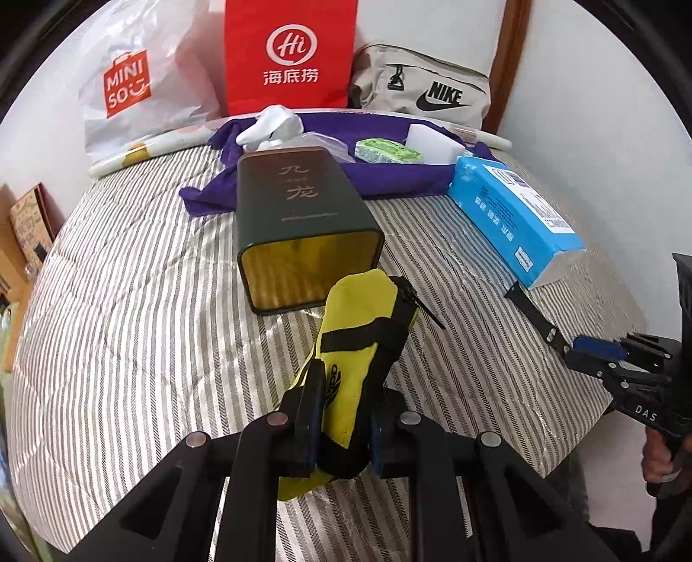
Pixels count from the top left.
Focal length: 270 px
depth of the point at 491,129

608 mm

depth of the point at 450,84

387 mm

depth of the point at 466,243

244 mm

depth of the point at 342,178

167 mm

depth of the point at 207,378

141 mm

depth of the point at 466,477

60 mm

